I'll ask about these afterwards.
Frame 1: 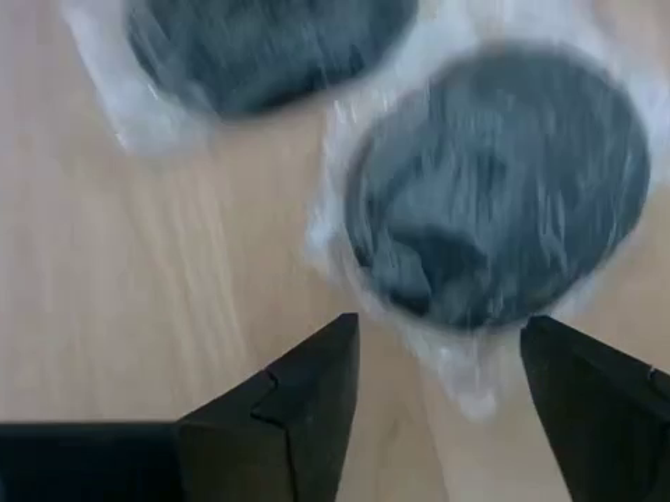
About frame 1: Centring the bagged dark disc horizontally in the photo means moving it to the left.
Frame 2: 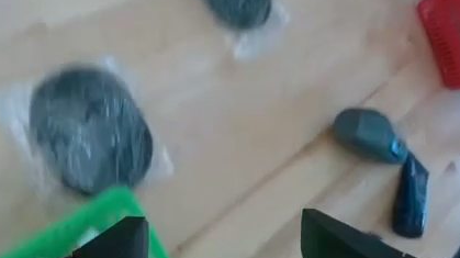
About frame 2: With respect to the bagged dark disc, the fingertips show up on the right side of the frame.
